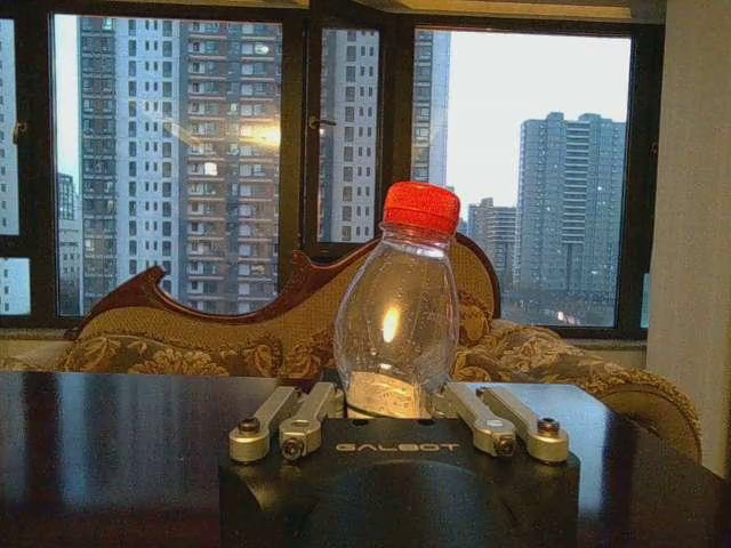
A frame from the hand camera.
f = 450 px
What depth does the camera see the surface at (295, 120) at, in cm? 173.0 centimetres
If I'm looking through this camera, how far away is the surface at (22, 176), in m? 1.745 metres
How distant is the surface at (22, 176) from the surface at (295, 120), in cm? 109.5 centimetres
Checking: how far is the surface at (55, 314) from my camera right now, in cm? 181.0 centimetres
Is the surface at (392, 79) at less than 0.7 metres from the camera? no
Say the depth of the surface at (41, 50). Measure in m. 1.712 metres
